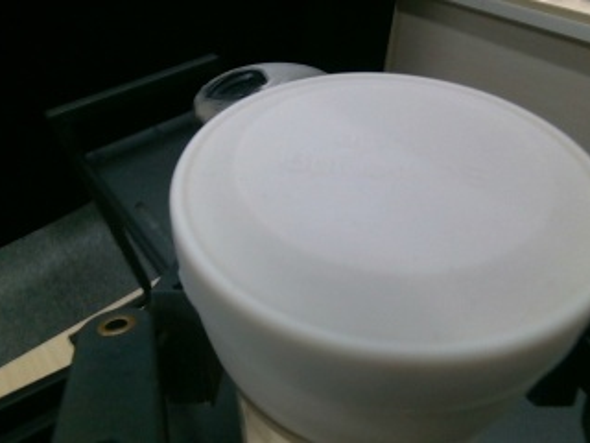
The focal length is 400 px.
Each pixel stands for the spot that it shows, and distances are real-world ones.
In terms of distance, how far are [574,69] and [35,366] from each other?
8.112 ft

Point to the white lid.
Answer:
[395,229]

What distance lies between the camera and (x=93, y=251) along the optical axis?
5.176ft

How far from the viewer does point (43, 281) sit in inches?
58.68

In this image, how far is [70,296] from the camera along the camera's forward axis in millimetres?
1457

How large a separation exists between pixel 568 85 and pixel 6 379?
8.251 ft

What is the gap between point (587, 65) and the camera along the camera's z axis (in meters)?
1.92

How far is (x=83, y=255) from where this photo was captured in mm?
1568

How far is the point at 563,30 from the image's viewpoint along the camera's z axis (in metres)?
1.90

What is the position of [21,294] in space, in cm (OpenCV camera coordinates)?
(-95.8, 25.6, 145.7)

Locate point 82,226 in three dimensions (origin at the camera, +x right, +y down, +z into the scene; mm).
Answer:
(-854, 18, 1660)

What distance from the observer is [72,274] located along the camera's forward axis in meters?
1.51

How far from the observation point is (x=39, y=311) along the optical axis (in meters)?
1.42
